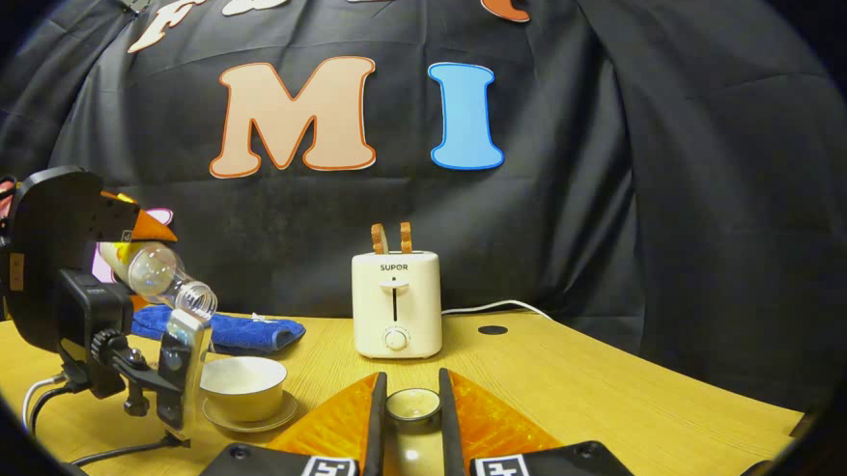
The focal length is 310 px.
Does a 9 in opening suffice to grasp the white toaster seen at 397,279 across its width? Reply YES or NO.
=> YES
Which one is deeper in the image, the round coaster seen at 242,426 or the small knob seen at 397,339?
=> small knob
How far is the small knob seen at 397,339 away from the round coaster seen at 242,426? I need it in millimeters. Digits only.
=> 266
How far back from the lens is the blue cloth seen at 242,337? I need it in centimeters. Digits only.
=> 41.7
